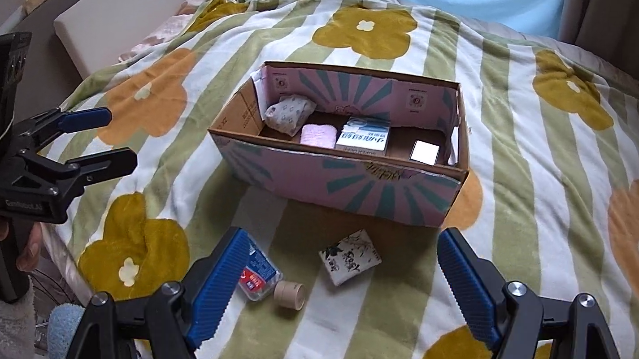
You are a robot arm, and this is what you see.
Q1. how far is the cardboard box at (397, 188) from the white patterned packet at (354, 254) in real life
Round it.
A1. 4 inches

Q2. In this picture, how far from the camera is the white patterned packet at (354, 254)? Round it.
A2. 12 inches

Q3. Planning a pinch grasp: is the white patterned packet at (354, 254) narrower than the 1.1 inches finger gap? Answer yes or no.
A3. no

